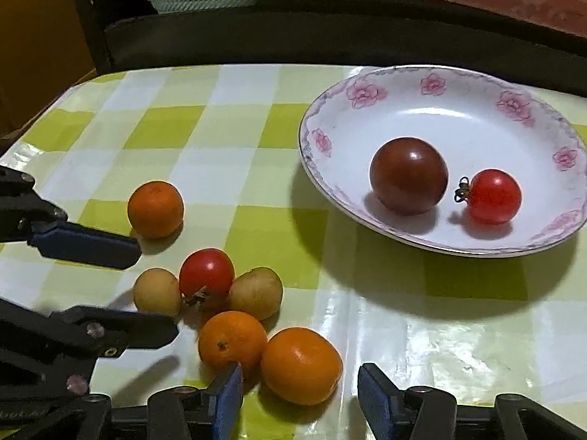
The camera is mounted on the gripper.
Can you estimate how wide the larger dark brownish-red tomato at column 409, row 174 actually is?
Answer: 1.6 inches
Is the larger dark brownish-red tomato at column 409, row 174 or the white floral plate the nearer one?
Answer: The larger dark brownish-red tomato
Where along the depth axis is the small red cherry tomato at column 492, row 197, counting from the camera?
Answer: 7.7 inches
